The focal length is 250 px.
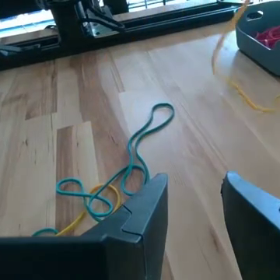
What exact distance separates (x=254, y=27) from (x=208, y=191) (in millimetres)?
331

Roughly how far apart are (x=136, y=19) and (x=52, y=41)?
0.178m

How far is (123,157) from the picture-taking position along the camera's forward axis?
28.4 cm

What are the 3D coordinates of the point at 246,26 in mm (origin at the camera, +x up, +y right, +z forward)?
(193, 182, 408)

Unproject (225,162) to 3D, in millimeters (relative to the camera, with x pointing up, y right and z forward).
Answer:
(-24, 88, 252)

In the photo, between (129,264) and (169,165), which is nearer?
(129,264)

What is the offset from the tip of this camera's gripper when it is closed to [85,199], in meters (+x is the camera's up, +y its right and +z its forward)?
(-0.038, -0.077, 0.144)

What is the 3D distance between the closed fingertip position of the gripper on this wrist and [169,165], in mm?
158

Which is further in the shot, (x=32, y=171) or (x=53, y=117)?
(x=53, y=117)

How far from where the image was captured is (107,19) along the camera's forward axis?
1.709ft

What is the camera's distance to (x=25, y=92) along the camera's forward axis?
0.427m

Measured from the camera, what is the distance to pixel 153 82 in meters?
0.389

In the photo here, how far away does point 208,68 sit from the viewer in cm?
39.4

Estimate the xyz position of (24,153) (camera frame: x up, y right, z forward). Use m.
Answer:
(-0.016, -0.135, 0.318)

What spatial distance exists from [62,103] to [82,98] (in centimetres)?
2.8

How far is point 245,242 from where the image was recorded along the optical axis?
0.074 meters

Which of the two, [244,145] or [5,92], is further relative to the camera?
[5,92]

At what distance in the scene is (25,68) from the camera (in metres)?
0.492

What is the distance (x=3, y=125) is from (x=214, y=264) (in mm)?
323

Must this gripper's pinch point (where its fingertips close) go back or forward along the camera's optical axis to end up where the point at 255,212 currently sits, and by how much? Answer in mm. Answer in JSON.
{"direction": "back", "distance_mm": 40}

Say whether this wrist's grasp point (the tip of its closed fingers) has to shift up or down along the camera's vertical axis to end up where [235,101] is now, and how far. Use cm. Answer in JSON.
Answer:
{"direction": "up", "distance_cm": 7.0}

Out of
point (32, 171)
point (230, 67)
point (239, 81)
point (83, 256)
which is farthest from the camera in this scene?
point (230, 67)

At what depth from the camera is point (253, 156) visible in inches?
9.87

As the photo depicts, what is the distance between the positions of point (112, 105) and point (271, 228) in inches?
12.51

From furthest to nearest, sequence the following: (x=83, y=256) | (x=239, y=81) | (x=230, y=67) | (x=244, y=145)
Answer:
1. (x=230, y=67)
2. (x=239, y=81)
3. (x=244, y=145)
4. (x=83, y=256)

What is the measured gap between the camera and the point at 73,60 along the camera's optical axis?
0.491 m

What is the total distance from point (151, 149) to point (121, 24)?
34.1 cm
